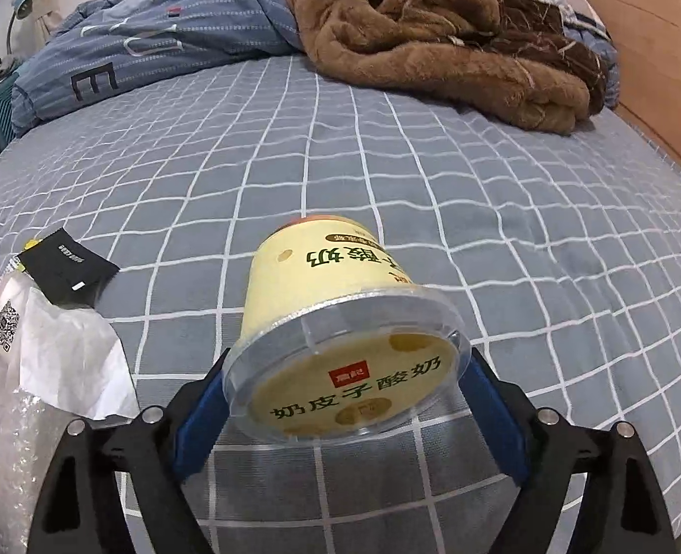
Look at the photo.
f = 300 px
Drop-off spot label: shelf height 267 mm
am i right that the bedsheet at <544, 228> is further from camera than the tipped yogurt cup at <347, 342> Answer: yes
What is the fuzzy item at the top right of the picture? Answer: It is a bunched-up brown blanket.
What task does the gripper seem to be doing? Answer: Gripping a yogurt cup
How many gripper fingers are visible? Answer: Two
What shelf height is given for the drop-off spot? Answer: The shelf height given is 267 mm.
How far would I have to move to get from the surface at <539, 155> to the bedsheet at <544, 228> in a straight line? Answer: 14.0 cm
In this picture, how far from the camera is the surface at <396, 54>? Answer: 35.7 cm
